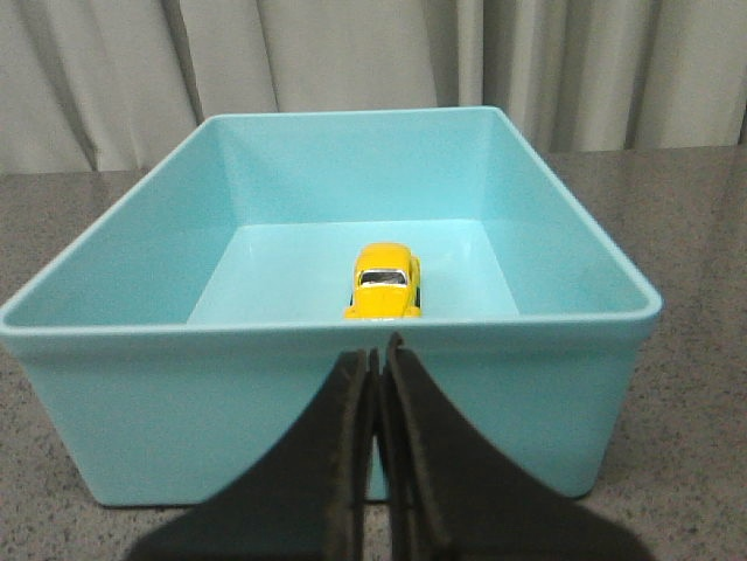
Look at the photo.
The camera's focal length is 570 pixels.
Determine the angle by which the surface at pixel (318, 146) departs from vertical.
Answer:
About 0°
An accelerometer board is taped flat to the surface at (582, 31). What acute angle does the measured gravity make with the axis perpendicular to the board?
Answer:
About 89°
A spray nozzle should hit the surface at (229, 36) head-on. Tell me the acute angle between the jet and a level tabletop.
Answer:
About 3°
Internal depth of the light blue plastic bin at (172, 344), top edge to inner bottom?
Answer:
About 10.0 centimetres
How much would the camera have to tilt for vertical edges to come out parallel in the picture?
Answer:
About 30°
